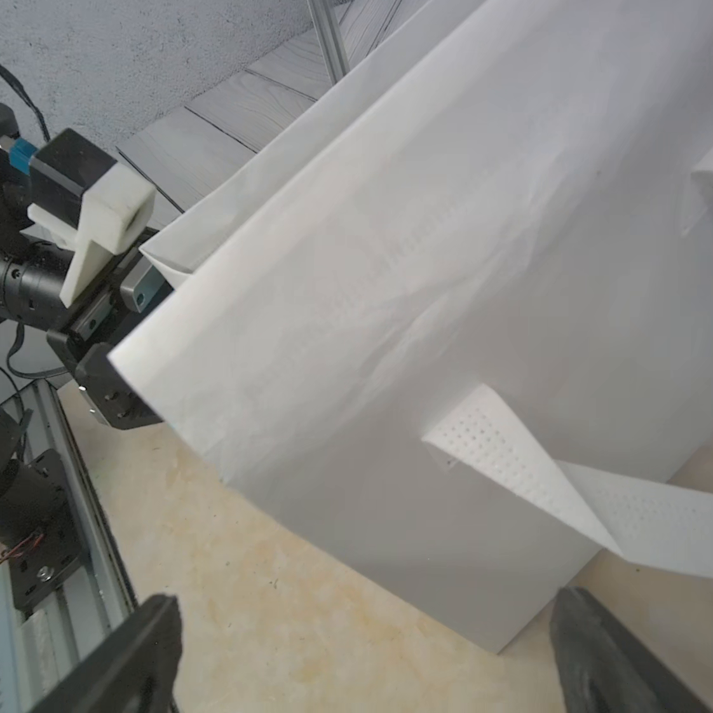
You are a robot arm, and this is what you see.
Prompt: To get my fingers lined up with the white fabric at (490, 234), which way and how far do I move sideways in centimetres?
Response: Right: 3.1 centimetres

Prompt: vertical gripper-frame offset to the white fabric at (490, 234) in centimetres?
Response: Up: 6.5 centimetres

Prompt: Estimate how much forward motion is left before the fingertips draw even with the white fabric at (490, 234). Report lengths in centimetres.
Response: Roughly 4.5 centimetres

